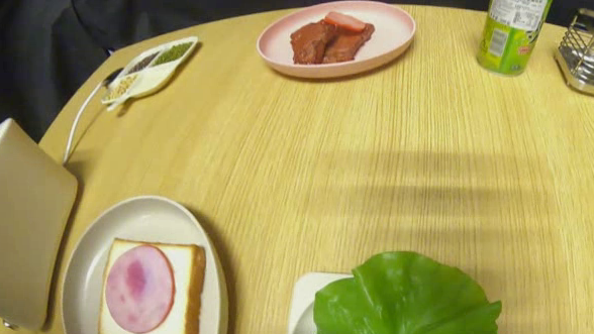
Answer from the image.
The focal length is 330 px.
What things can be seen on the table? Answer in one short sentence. There is a plate with bread and a round pink slice, a pink plate of reddish-brown food, a divided dish of seasonings, a leafy vegetable, a can or bottle, and a metal rack.
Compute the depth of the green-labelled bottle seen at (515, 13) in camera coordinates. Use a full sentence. Looking through the camera, the green-labelled bottle seen at (515, 13) is about 25.3cm away.
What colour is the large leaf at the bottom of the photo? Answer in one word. Green
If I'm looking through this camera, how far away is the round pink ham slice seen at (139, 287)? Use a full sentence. The round pink ham slice seen at (139, 287) lies at roughly 23.9cm from the camera.
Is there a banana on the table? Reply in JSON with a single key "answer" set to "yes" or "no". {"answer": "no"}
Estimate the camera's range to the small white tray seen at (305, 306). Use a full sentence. In this image, the depth of the small white tray seen at (305, 306) is roughly 21.4cm.
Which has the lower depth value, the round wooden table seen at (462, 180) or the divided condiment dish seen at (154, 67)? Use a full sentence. Looking at the round wooden table seen at (462, 180) and the divided condiment dish seen at (154, 67), what sits nearer the lens is the round wooden table.
